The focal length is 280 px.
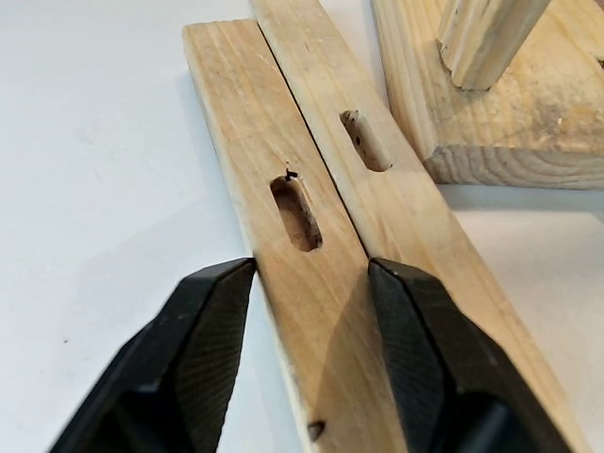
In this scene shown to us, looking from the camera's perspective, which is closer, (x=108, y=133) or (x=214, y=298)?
(x=214, y=298)

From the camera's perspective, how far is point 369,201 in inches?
3.97

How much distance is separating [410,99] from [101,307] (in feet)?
0.486

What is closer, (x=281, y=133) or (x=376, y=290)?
(x=376, y=290)

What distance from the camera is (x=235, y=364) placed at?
83 mm

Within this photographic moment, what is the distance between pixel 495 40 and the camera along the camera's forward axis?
103mm

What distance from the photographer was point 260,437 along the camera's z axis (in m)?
0.094

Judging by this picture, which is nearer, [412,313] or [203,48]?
[412,313]

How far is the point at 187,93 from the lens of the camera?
148 millimetres

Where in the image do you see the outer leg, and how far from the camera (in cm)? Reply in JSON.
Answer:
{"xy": [298, 212], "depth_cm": 10.3}

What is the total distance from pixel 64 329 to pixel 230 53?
0.127 metres

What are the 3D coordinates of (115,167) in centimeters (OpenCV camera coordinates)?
(-8.5, -3.5, 12.6)

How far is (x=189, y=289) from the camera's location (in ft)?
0.230

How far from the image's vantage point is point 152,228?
116mm

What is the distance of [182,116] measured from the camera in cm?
14.2

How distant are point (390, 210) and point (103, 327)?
0.108 metres

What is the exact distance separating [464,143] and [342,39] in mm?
74

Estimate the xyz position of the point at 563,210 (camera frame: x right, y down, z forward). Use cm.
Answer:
(11.7, -1.7, 13.0)
